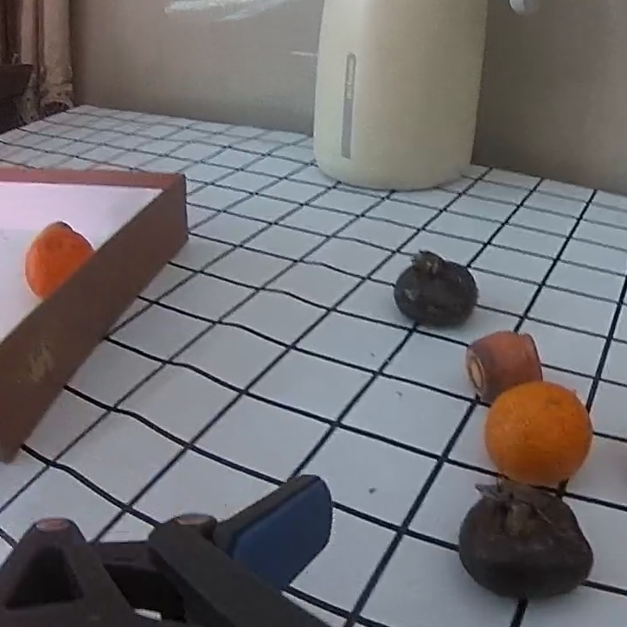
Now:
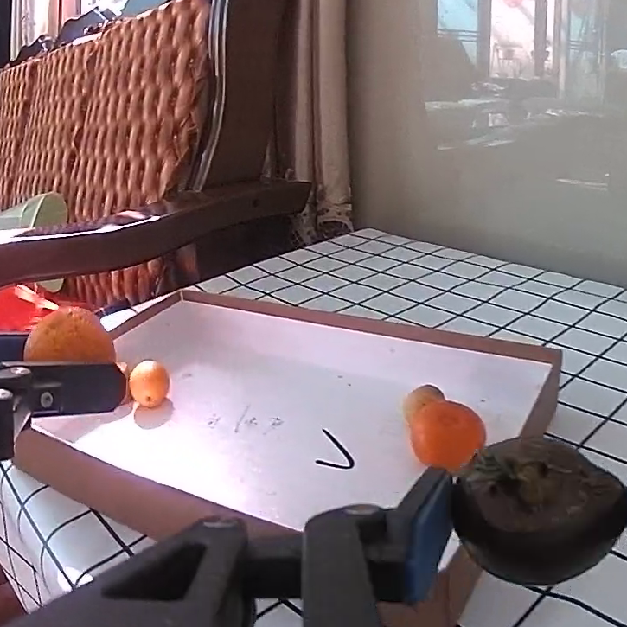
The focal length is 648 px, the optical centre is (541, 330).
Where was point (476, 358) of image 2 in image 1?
[104, 193]
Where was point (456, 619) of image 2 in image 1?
[22, 437]
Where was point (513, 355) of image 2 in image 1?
[142, 185]
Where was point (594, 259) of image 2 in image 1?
[286, 111]
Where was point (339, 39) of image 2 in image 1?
out of view
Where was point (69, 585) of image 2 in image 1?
out of view
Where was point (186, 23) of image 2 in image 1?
out of view
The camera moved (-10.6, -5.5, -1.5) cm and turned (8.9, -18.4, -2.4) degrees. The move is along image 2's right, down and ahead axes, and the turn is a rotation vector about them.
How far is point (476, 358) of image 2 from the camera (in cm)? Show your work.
Same point in image 1: (104, 193)
Lens distortion: too large to triangulate
Depth by eye ~ 43.4 cm
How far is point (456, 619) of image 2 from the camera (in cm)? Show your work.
Same point in image 1: (22, 437)
Lens distortion: too large to triangulate
Depth by eye ~ 25.9 cm
